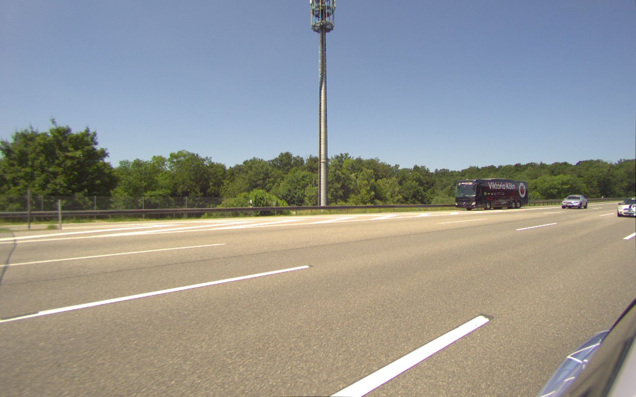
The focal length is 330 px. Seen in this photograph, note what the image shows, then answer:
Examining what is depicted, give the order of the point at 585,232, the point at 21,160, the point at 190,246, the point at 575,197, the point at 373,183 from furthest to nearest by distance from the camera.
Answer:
the point at 373,183, the point at 575,197, the point at 21,160, the point at 585,232, the point at 190,246

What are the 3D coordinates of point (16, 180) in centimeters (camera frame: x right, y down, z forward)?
(-2080, -96, 2298)

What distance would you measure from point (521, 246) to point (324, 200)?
51.8 metres

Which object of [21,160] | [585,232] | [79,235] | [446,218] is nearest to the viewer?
[79,235]

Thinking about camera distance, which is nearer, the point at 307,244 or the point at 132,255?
the point at 132,255

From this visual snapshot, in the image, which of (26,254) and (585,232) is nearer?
(26,254)

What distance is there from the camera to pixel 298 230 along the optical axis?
1307cm

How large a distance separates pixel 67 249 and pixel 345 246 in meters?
7.24

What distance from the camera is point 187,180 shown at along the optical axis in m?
80.0

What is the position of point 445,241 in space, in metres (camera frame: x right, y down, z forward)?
(4.17, 1.42, 10.44)

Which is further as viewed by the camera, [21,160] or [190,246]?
[21,160]

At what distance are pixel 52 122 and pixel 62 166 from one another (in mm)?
3360

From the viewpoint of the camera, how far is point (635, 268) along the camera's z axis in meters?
6.77

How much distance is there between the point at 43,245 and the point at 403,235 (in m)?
11.0

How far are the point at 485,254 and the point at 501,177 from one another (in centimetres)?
3611

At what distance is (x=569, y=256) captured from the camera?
813cm

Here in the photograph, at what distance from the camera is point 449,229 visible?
45.3 feet

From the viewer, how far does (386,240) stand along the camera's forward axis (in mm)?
10460

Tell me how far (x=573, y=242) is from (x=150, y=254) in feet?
40.8

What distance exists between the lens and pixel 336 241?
1014cm

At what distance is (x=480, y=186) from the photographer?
3879 centimetres

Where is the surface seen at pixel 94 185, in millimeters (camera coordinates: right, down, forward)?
(-16580, -700, 24845)

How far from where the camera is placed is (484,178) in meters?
40.1
